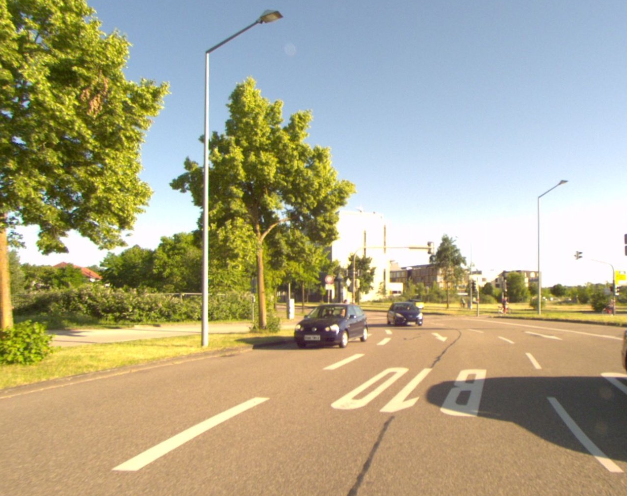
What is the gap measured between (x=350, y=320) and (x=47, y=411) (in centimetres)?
930

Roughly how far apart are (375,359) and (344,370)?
1.99 m

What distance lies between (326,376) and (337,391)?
1.65m

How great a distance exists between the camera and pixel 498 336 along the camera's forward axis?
18.5 meters

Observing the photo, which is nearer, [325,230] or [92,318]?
[325,230]

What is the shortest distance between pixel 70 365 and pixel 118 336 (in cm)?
782

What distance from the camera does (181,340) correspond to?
709 inches

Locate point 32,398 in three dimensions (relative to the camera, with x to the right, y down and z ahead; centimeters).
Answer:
(-482, 267, 835)

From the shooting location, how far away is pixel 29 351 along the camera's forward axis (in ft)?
34.6

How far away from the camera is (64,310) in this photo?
27628 mm

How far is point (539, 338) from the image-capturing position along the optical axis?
17386 mm

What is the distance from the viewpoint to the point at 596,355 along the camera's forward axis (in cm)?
1153

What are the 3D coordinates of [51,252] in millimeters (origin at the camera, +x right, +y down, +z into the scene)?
(-6786, 207, 13009)

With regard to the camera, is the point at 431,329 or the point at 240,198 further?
the point at 431,329

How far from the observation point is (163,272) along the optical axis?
66156 millimetres

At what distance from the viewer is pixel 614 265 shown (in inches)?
1645

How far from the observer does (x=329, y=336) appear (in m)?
14.0

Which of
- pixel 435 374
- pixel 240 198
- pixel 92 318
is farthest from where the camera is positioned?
pixel 92 318

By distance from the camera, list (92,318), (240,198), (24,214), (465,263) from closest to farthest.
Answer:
(24,214) < (240,198) < (92,318) < (465,263)

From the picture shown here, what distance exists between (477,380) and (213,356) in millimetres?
7654

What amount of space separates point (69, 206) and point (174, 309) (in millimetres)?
18402

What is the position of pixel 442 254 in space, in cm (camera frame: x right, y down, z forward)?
(1897, 96, 6322)

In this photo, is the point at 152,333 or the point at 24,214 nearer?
the point at 24,214
